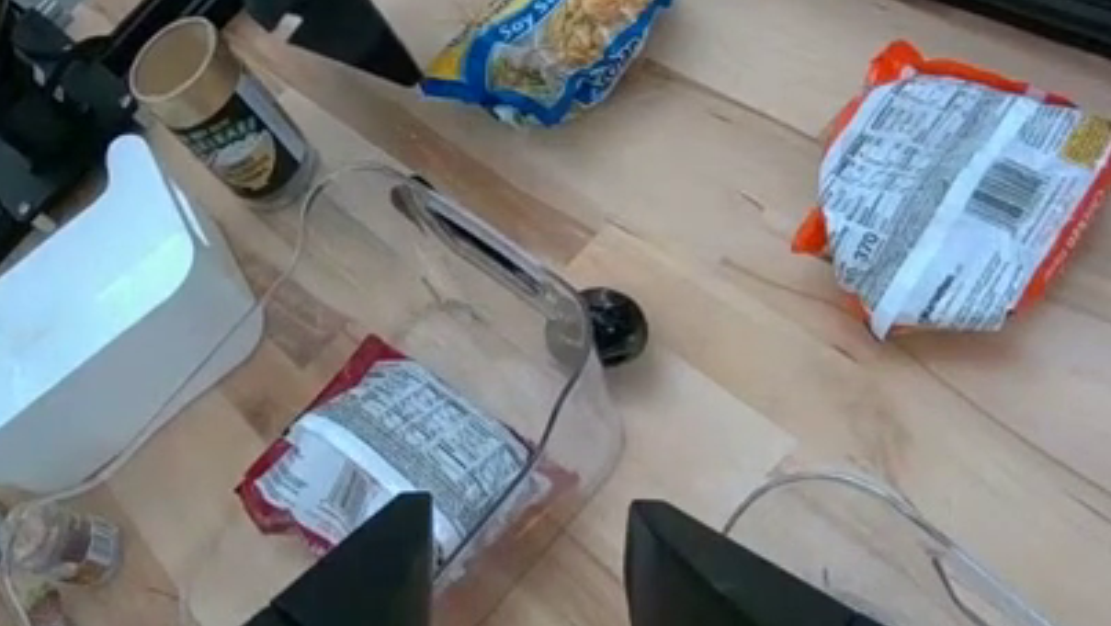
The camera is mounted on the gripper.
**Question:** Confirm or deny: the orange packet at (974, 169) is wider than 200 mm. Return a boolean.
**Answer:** false

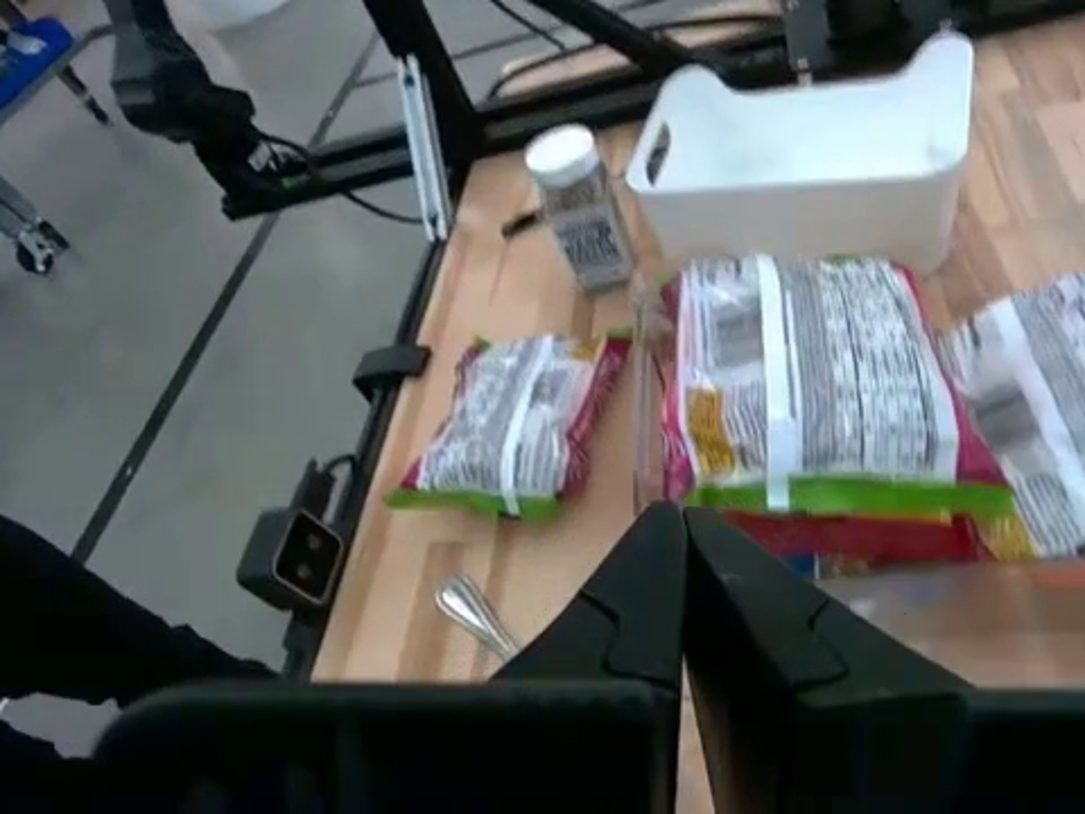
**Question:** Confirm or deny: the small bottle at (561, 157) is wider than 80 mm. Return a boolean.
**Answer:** false

